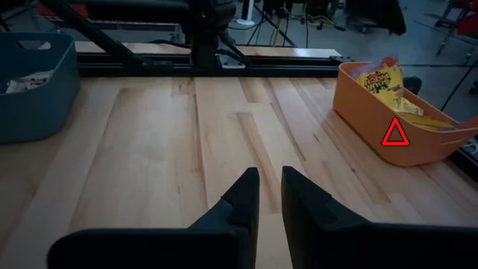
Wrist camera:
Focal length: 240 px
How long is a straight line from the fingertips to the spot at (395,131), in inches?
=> 11.6 inches
